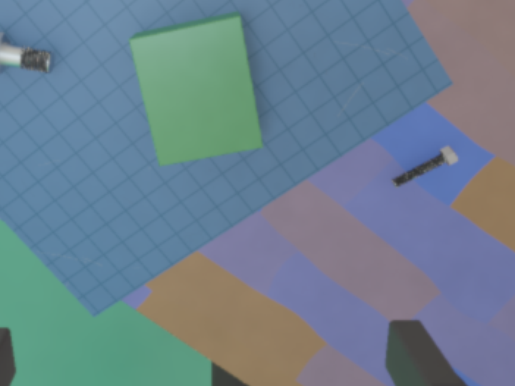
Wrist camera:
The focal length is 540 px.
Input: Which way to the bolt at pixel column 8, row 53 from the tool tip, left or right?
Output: Left.
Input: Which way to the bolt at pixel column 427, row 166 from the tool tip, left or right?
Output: Right.
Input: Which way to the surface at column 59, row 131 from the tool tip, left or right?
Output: Left.
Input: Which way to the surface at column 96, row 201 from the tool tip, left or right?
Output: Left.
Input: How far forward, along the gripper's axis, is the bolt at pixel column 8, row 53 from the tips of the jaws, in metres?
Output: 0.260 m.
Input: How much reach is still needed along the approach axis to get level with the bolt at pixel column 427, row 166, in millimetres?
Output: 263 mm.
